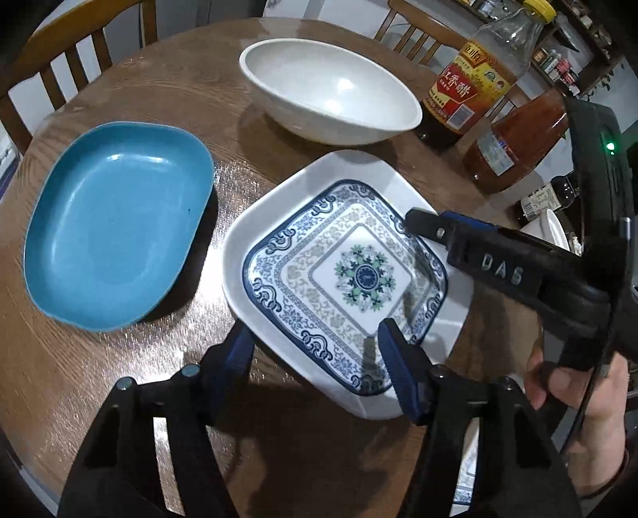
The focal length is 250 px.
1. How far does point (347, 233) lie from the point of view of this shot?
160 mm
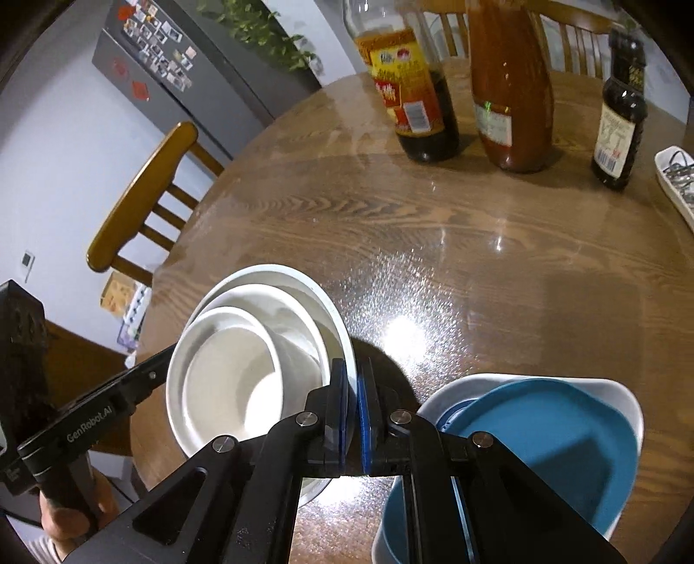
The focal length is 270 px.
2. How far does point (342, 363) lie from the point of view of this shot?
107 mm
